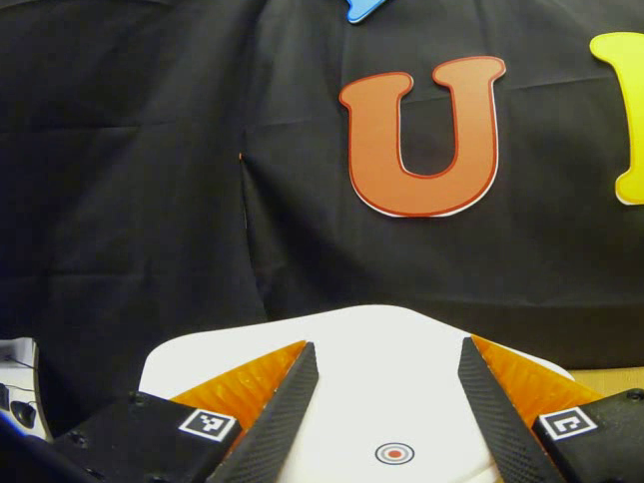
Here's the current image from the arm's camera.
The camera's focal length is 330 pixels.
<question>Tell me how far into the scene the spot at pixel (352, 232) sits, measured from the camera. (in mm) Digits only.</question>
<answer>570</answer>
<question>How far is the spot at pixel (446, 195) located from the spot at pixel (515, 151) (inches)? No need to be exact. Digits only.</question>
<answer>5</answer>
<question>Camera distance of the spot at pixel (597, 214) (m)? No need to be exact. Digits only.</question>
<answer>0.31</answer>
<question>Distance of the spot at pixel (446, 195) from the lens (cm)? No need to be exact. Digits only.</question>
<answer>45</answer>
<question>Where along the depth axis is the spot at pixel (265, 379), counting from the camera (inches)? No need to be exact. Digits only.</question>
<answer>5</answer>
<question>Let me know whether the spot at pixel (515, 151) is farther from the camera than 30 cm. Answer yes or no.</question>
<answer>yes</answer>
